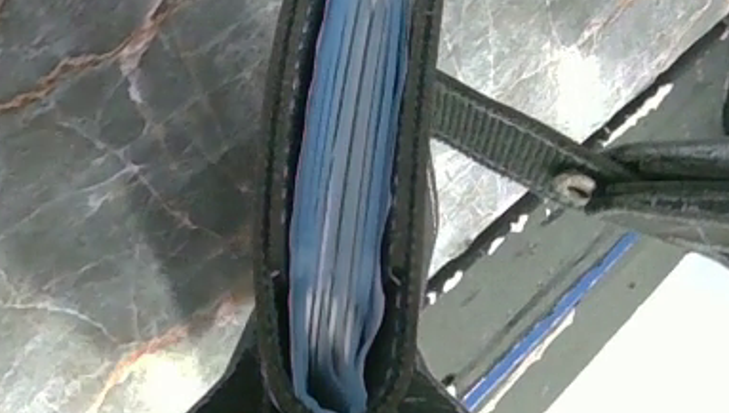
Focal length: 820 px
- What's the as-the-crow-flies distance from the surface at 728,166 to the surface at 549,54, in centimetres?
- 11.3 centimetres
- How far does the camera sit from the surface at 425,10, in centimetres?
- 10.7 centimetres
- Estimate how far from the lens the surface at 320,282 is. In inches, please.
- 3.5 inches
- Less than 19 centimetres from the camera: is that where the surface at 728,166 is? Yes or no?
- yes
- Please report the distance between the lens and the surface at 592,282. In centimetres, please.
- 32.5 centimetres
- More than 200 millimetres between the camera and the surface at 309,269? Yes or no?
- no
